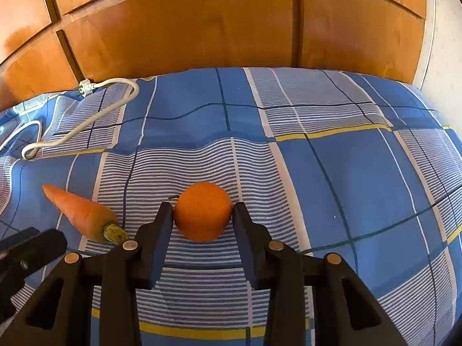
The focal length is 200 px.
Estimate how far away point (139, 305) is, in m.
0.101
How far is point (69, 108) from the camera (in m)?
0.285
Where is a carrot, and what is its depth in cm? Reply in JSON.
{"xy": [90, 216], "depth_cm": 12.5}
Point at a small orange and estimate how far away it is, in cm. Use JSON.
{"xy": [203, 208], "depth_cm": 11.1}
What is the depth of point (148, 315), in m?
0.095
